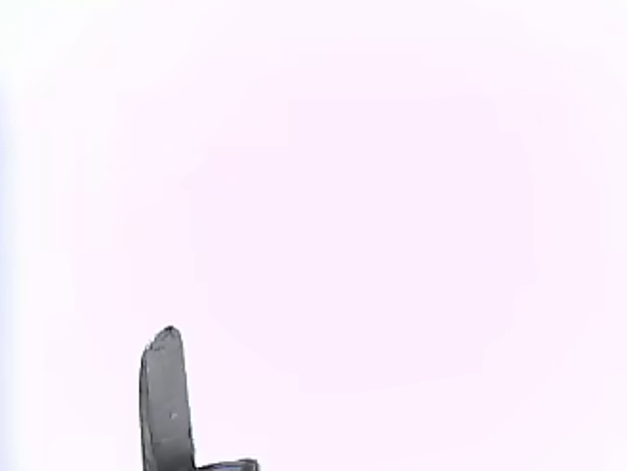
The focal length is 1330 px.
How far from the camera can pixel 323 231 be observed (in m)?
0.313

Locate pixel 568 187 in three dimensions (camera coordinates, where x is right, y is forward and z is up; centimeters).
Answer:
(6.1, 31.2, 1.1)

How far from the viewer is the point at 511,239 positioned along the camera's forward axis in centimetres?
30.7

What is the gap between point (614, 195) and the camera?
31.0 centimetres

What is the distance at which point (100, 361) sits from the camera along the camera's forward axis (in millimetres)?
304

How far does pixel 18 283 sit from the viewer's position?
0.315 m

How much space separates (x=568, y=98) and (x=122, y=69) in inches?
4.53

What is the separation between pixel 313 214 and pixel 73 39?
8.6 centimetres

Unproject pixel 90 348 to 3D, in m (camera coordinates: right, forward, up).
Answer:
(-0.053, 0.306, -0.026)

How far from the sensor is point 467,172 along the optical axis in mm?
316

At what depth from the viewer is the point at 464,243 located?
308 millimetres

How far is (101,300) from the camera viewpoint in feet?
1.020

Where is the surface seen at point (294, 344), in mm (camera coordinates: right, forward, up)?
(-4, 301, -25)

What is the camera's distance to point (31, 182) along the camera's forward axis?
0.327 m

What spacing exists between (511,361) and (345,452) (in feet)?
0.140

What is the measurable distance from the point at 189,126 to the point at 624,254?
0.112 meters

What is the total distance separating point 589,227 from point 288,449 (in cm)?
8.8

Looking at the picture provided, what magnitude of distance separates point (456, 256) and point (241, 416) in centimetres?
6.2
